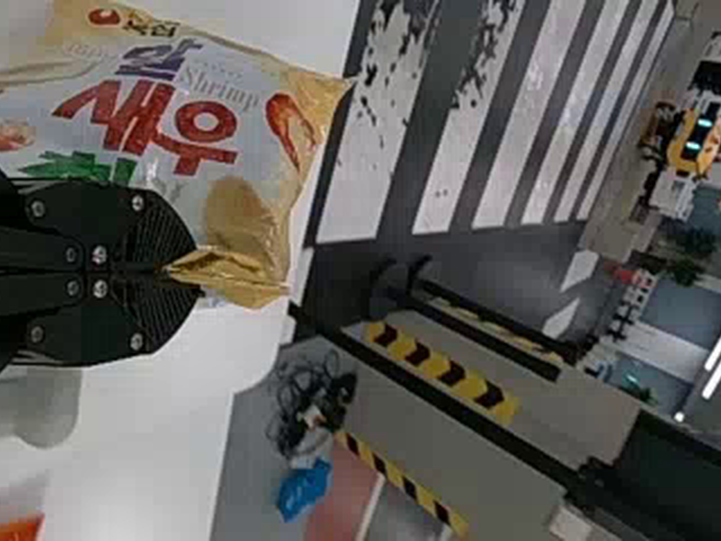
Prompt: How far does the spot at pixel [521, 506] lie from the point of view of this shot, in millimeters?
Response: 2058 mm.

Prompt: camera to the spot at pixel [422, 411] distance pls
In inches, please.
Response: 90.6 in.

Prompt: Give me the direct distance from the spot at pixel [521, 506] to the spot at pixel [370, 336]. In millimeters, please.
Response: 986 mm.

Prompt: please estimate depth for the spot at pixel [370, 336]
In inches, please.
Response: 96.2 in.

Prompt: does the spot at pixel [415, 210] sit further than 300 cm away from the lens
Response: No.

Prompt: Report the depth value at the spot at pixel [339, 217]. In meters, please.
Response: 1.908 m.

